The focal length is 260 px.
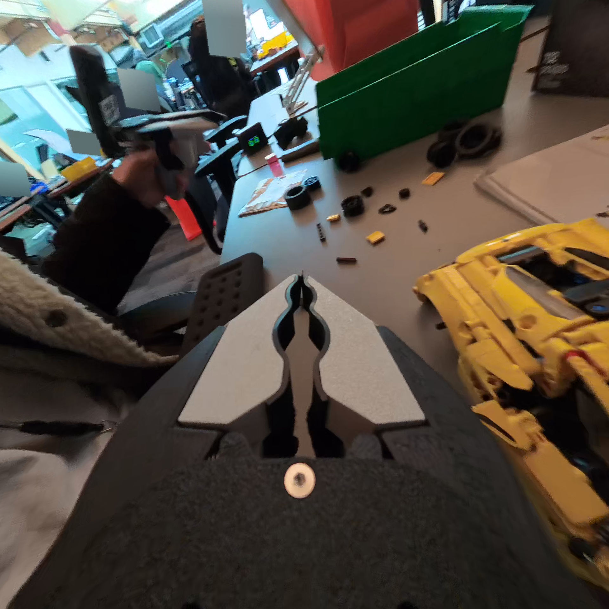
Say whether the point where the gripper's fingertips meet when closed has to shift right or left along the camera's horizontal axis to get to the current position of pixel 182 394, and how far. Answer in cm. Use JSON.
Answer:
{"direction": "left", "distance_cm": 3.3}

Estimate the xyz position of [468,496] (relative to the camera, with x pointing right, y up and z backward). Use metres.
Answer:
(0.033, -0.038, -0.051)

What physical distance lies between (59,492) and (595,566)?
316 millimetres

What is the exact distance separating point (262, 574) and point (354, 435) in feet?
0.117

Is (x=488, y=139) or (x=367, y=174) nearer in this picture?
(x=488, y=139)

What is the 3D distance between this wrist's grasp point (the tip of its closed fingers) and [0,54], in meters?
7.201

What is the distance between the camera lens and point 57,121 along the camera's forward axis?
4429 millimetres

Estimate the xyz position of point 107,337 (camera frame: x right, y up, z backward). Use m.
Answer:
(-0.213, -0.035, -0.275)

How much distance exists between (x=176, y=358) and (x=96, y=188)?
1.004 ft

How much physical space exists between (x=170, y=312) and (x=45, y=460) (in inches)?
9.75

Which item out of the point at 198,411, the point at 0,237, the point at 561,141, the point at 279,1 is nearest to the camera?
the point at 198,411

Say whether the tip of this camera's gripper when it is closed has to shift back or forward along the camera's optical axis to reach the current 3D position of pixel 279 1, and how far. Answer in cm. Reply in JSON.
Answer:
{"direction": "forward", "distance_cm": 48.3}

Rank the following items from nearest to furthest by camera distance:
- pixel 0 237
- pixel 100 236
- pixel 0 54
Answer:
pixel 100 236, pixel 0 237, pixel 0 54

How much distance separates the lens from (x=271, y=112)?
104.0 cm

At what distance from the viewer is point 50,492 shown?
0.628 ft

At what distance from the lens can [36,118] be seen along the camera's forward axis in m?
4.284

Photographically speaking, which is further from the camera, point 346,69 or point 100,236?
point 346,69

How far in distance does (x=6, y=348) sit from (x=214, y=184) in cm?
167.3

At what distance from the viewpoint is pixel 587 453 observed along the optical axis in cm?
11.5

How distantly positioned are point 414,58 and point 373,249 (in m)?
0.471

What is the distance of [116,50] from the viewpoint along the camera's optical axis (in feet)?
15.095

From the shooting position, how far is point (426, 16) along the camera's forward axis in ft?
3.129

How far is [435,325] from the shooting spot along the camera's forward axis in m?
0.211

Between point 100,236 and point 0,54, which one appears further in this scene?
point 0,54

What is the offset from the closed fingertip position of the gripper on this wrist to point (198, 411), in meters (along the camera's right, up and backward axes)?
(-0.027, -0.043, 0.086)

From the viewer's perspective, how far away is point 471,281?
169 mm

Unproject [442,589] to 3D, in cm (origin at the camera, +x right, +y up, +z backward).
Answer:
(2.0, -4.2, -3.8)
